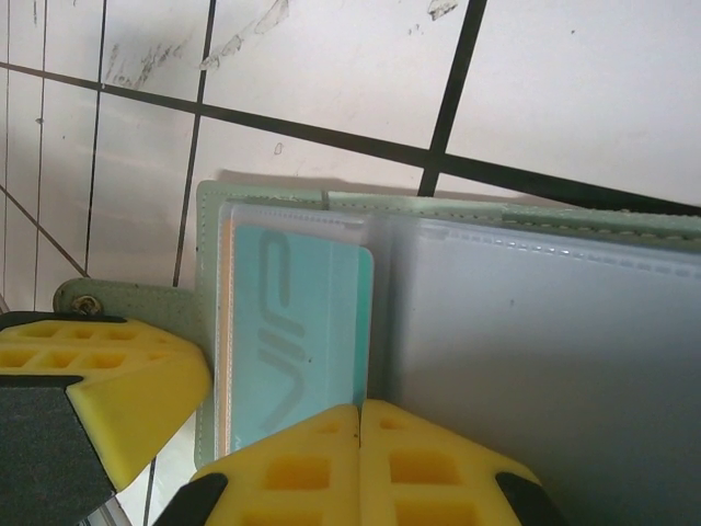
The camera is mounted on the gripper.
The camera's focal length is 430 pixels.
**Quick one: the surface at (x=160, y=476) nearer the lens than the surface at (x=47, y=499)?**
no

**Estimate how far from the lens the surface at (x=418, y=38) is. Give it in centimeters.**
9.1

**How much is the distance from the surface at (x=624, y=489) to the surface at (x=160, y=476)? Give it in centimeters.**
18.2

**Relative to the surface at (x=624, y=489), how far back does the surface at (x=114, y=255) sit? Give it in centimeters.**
14.3

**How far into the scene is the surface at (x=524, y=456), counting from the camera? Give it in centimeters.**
7.5

